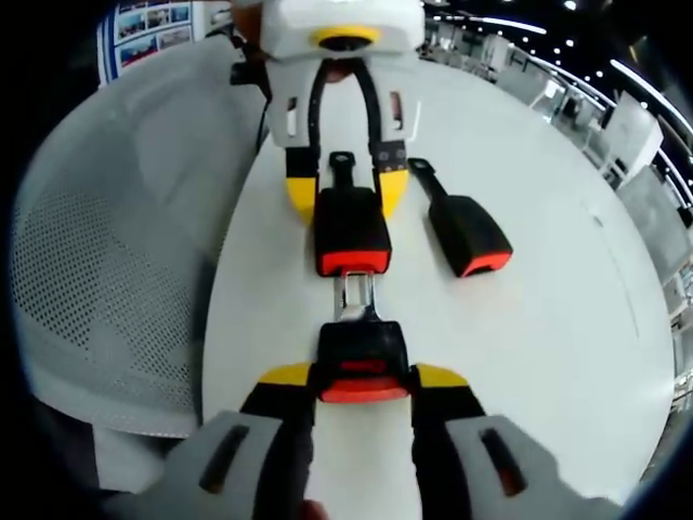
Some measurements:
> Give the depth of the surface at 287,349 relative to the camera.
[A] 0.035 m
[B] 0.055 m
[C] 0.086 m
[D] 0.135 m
D
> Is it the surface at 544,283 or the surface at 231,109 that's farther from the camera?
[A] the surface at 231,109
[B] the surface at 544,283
A
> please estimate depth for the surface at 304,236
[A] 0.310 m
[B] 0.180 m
B
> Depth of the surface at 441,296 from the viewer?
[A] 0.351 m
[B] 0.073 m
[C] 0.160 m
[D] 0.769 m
C
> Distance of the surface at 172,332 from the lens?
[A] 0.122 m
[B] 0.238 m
A
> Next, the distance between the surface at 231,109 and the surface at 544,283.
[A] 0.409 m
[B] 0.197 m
A
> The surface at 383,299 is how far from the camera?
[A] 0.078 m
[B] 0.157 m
B
